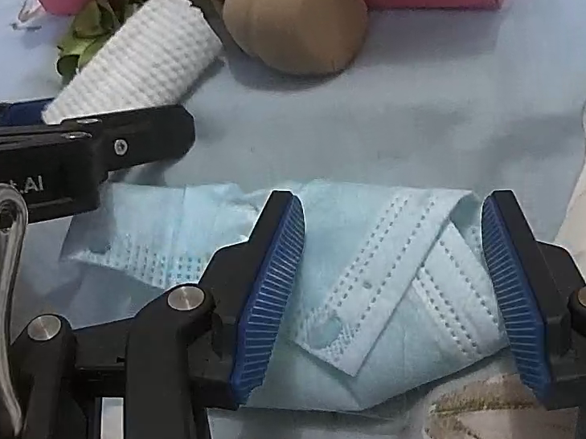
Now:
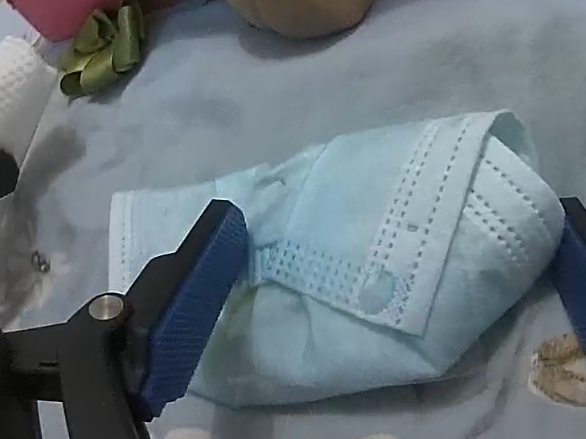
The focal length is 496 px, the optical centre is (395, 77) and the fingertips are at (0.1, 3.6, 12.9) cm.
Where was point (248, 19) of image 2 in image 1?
[240, 45]
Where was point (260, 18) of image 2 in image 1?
[251, 47]
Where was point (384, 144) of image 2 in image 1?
[355, 203]
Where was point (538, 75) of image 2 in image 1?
[496, 150]
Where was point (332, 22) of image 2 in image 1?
[316, 65]
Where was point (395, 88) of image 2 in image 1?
[366, 142]
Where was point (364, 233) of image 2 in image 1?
[324, 280]
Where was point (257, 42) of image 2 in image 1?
[245, 68]
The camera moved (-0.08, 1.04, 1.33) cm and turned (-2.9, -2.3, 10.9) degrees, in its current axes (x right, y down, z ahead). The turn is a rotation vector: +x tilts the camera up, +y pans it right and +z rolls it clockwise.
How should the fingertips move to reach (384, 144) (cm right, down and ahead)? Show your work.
Match in image 1: (355, 203)
Lens distortion: too large to triangulate
Depth by eye ≈ 11.1 cm
Right of the camera = (x - centre x) * depth / focal length = (384 - 395) * 11.1 / 496 = -0.2 cm
Down from the camera = (y - centre y) * depth / focal length = (144 - 77) * 11.1 / 496 = 1.5 cm
Offset = (right, down, depth) - fingertips = (-0.2, 1.5, 11.1) - (0.1, 3.6, 12.9) = (-0.3, -2.1, -1.8) cm
Between the fingers? no
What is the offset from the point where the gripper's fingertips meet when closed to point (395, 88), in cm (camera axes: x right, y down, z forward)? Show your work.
Match in image 1: (366, 142)
Lens distortion: small
With the camera's turn undone = (366, 142) rotated by (2.9, 2.3, -10.9) degrees = (396, 119)
Shift in y = 119 - 88 = 31 px
Pixels from centre = 119 - 77 = 42 px
Depth = (focal length * move down - pixels from centre * move ahead) / shift = (496 * 1.04 - 42 * 1.33) / 31 = (515.84 - 55.86) / 31 = 459.98 / 31 = 14.8 cm
Right of the camera = (x - centre x) * depth / focal length = (395 - 395) * 14.8 / 496 = 0.0 cm
Down from the camera = (y - centre y) * depth / focal length = (88 - 77) * 14.8 / 496 = 0.3 cm
Offset = (right, down, depth) - fingertips = (0.0, 0.3, 14.8) - (0.1, 3.6, 12.9) = (-0.1, -3.3, 1.9) cm
Between the fingers? no
